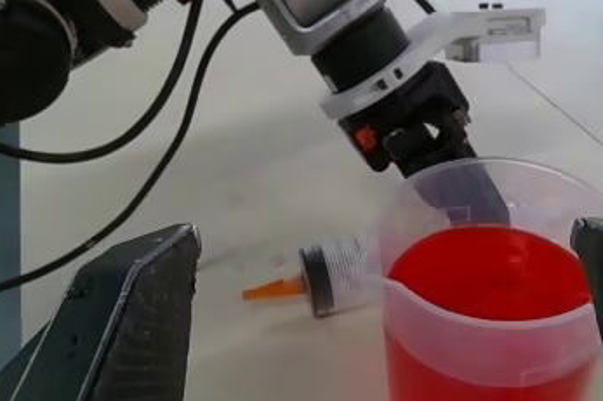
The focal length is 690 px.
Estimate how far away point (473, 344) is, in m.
0.237
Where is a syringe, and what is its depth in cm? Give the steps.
Location: (332, 266)
Endpoints: (299, 250), (315, 314)
Span in the image = sqrt((315 - 299)^2 + (314 - 250)^2) = 66 px
True span: about 3.6 cm
Depth = focal length * true span / span in the image = 690 * 3.6 / 66 = 37.6 cm
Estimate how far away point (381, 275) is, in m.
0.272
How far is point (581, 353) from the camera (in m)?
0.246
